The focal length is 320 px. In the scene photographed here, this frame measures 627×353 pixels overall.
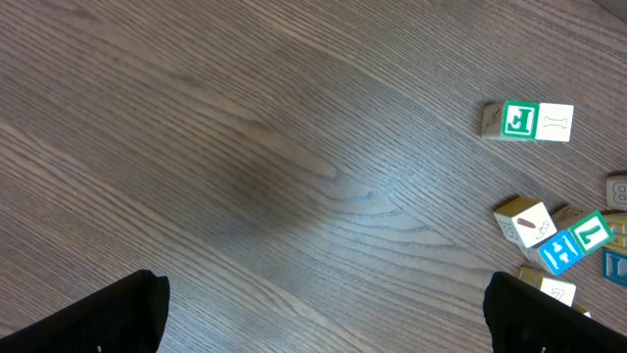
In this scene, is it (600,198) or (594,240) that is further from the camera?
(600,198)

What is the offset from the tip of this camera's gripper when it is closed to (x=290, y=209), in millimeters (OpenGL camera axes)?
(-22, 4, -202)

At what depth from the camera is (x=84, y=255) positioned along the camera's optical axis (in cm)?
29.6

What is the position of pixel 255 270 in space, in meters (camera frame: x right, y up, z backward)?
(-0.056, -0.087, -0.300)

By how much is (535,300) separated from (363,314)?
0.254m

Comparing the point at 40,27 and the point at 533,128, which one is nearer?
the point at 533,128

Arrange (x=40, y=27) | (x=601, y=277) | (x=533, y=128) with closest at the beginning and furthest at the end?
(x=533, y=128) → (x=40, y=27) → (x=601, y=277)

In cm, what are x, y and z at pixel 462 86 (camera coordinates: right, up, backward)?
(13.8, 8.4, -29.4)

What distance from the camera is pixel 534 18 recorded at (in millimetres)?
292

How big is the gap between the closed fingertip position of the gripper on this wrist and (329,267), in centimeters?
21.3

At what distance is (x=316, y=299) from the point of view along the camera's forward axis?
0.303 m

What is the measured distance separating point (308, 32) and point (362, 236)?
0.195 meters

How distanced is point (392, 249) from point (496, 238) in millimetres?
101

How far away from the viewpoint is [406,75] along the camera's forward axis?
293mm

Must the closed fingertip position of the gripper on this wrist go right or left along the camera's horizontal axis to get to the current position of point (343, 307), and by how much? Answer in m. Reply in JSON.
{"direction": "right", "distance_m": 0.028}

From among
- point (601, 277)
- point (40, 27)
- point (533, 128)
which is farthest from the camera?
point (601, 277)

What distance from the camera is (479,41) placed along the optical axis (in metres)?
0.292

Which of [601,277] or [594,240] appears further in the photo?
[601,277]

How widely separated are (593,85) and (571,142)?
0.185ft

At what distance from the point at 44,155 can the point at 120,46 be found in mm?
122

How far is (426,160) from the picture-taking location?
0.297m

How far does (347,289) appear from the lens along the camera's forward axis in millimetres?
303

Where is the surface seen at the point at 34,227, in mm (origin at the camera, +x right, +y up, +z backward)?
(-261, -47, -293)

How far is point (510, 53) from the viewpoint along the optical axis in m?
0.294

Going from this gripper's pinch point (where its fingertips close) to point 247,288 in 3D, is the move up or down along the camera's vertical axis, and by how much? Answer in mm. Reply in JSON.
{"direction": "down", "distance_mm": 72}

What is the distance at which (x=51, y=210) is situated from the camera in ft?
0.960

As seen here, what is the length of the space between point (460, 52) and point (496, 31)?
0.126ft
